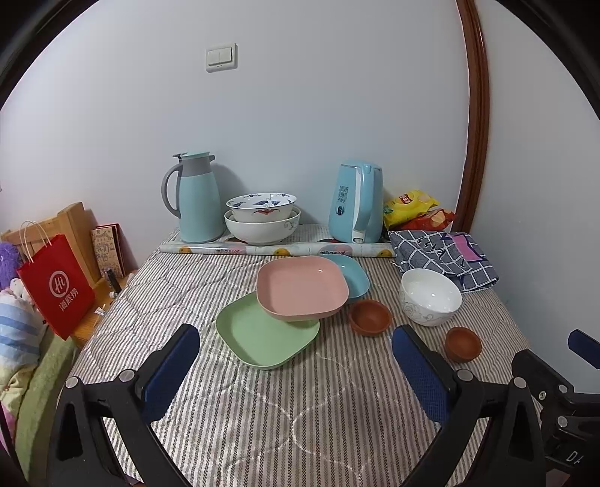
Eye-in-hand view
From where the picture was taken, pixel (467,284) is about 43.5 cm away.
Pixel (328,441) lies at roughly 20.8 cm from the camera.
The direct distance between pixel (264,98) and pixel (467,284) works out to 70.7 cm.
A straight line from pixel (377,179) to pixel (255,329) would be 43.3 cm long.
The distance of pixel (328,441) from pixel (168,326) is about 31.6 cm.
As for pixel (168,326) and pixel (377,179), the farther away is pixel (377,179).
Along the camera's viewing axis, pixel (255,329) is 35.7 cm out.
